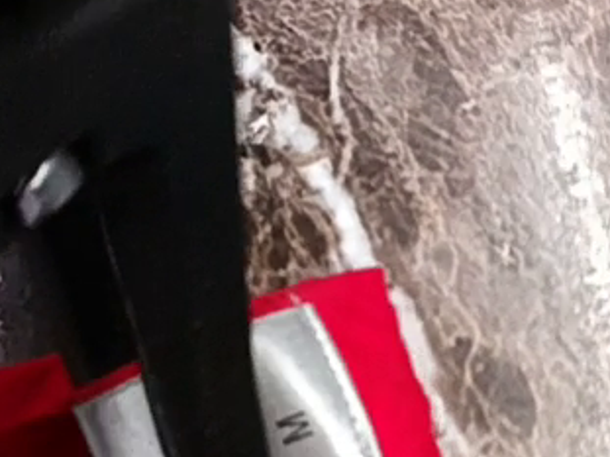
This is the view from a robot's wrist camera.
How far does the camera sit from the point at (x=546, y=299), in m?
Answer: 0.109 meters
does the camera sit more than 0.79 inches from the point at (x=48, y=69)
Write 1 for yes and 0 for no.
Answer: 1
